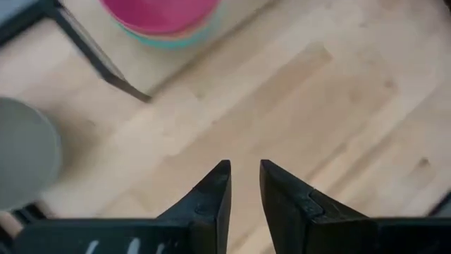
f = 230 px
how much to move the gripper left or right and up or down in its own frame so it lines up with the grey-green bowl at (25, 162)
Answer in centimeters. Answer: left by 31.3 / down by 10.7
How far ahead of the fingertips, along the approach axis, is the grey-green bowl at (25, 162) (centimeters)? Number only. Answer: 20.3
